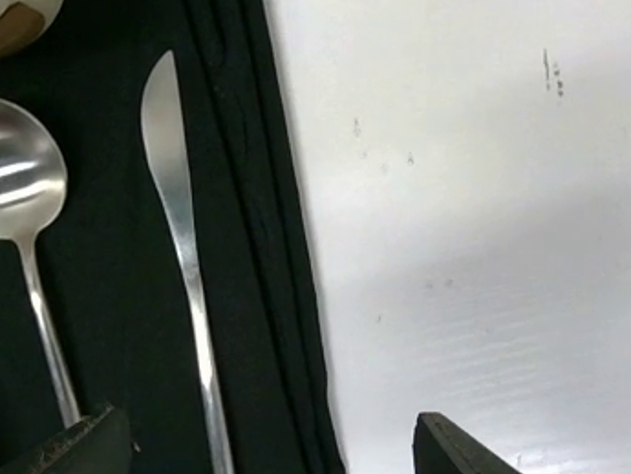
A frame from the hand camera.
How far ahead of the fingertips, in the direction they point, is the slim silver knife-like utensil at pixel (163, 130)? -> 140 mm
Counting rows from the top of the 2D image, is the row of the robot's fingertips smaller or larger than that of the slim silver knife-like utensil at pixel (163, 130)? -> larger
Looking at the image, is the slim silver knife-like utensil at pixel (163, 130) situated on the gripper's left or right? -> left
